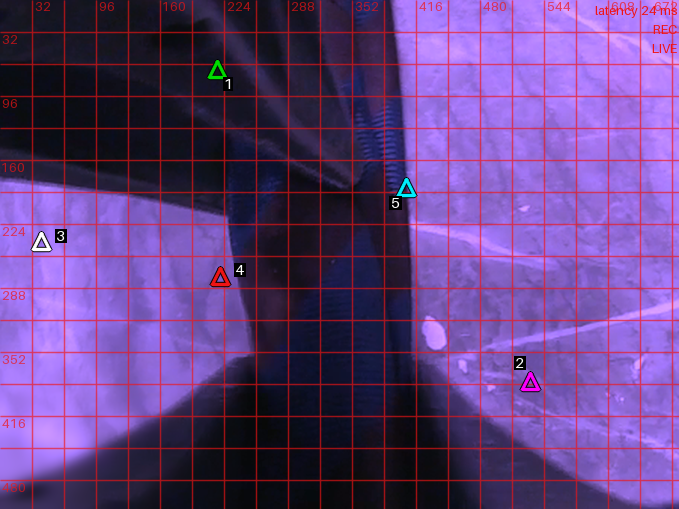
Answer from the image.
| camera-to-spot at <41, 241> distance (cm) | 19.4 |
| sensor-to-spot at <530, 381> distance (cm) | 14.6 |
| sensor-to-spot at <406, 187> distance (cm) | 16.9 |
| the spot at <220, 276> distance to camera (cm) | 17.5 |
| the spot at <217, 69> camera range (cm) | 9.9 |
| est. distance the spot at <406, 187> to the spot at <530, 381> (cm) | 5.8 |
